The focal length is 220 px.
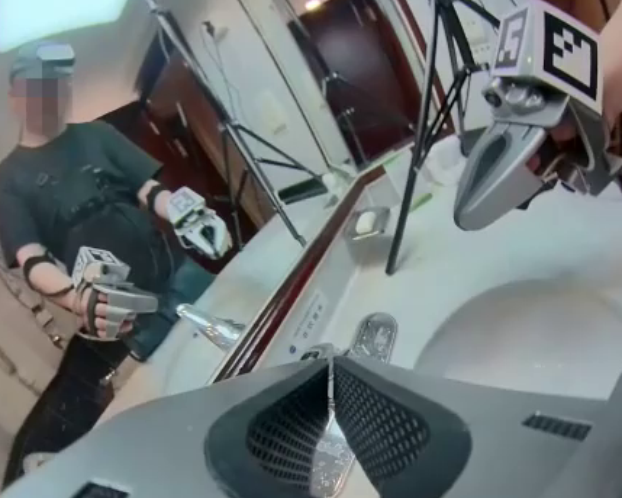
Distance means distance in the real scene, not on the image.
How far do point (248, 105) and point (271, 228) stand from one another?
532 millimetres

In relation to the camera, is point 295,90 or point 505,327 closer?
point 505,327

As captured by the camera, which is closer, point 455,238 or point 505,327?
point 505,327

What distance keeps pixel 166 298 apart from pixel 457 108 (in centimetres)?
101.8

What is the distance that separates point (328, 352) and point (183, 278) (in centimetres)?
67.3

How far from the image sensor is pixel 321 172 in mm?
858

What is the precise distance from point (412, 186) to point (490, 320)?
0.775 ft

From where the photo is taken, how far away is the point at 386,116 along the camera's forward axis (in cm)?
66.8

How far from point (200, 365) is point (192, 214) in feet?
1.148

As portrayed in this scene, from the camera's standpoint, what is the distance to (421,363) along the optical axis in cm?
24.7

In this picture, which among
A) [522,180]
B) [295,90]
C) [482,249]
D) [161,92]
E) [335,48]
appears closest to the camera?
[522,180]

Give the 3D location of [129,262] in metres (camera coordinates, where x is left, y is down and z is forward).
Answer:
(0.546, 0.039, 0.561)

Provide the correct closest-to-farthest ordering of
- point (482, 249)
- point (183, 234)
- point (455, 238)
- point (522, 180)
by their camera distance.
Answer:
point (522, 180) → point (482, 249) → point (455, 238) → point (183, 234)

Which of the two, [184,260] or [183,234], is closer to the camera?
[183,234]

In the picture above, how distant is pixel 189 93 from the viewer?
115.3cm

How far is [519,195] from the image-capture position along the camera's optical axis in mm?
123

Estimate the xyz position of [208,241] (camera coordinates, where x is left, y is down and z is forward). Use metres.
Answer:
(0.236, -0.016, 0.479)

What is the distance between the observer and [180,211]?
469 millimetres

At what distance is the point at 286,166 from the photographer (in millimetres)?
723

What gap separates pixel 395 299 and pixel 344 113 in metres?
0.676

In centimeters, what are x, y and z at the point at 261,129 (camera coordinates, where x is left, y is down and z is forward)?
(21.2, -49.7, 84.4)

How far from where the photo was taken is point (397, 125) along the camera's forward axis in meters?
0.668

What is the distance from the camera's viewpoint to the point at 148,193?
2.073 feet
